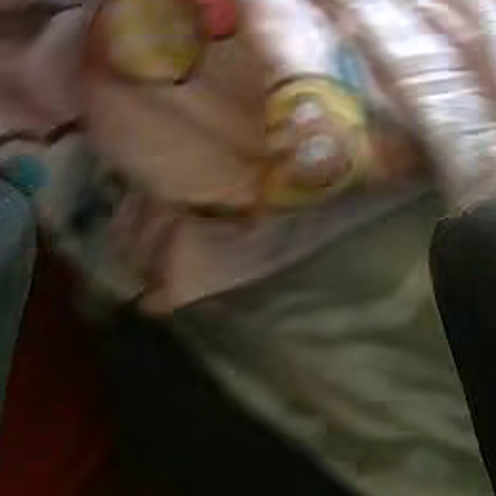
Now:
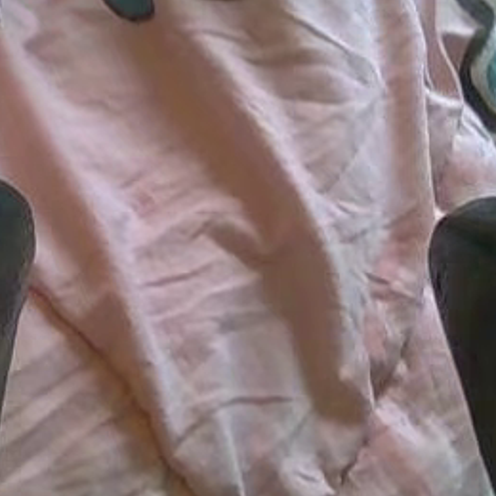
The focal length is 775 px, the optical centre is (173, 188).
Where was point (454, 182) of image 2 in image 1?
out of view
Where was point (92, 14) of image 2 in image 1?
out of view
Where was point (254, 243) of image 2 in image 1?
out of view
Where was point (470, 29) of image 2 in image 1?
out of view
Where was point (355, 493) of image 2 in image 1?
out of view
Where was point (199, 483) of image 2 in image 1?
out of view
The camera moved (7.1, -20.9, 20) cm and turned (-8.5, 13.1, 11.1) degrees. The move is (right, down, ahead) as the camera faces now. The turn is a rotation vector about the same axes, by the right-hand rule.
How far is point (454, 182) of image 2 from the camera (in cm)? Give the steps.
Same point in image 1: out of view, so can't triangulate
Estimated depth ~ 32.8 cm
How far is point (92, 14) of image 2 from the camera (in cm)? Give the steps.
Same point in image 1: out of view, so can't triangulate
Estimated depth ~ 34.7 cm
